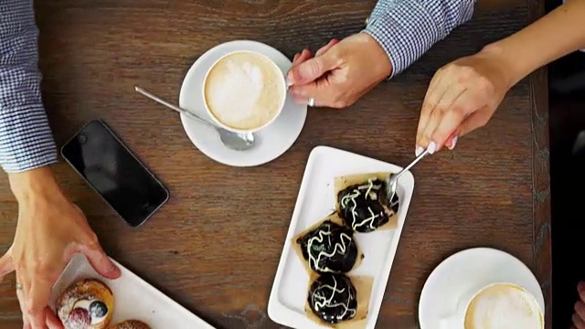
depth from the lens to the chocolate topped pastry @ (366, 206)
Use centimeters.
107.4 centimeters
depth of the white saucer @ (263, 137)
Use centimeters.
109.8 centimeters
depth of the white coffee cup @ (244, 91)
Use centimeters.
105.9 centimeters
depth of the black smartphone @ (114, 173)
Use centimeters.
108.9 centimeters
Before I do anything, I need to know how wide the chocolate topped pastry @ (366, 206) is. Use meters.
0.065 meters
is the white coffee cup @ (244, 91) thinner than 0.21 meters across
yes
